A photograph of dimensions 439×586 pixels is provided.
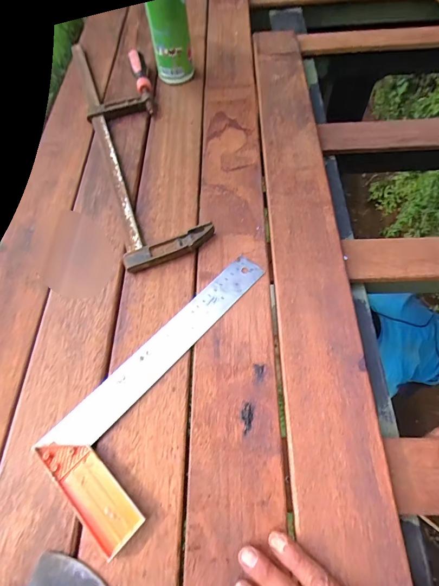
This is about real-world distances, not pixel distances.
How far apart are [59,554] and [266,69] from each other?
2.505 feet

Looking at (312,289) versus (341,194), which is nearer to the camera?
(312,289)

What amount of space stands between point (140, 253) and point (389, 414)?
341 millimetres

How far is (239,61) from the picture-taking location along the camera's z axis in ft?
2.075

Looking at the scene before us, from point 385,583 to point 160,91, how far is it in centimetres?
73.0

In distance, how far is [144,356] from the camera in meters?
0.359

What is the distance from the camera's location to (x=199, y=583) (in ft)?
0.883

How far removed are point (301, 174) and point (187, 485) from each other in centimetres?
42.0

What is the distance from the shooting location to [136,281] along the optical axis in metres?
0.407

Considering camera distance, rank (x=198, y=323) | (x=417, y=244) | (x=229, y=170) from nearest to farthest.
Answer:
(x=198, y=323)
(x=417, y=244)
(x=229, y=170)

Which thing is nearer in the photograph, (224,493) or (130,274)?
(224,493)

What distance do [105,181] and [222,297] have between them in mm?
259

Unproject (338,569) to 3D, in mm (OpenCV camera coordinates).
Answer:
(97, 226, 267)

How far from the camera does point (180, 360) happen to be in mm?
358

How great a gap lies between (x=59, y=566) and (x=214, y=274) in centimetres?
31.1

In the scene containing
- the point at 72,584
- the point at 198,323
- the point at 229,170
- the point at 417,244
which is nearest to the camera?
the point at 72,584

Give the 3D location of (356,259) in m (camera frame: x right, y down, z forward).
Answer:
(0.179, -0.044, 0.428)

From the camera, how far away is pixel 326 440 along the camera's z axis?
312 millimetres

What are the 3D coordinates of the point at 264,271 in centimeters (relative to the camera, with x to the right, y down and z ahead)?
(5.6, -2.7, 40.9)

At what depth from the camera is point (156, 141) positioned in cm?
52.7

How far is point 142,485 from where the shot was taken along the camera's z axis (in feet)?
0.996

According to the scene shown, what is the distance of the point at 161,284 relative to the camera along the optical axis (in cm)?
40.5

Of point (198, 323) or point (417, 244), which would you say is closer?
point (198, 323)
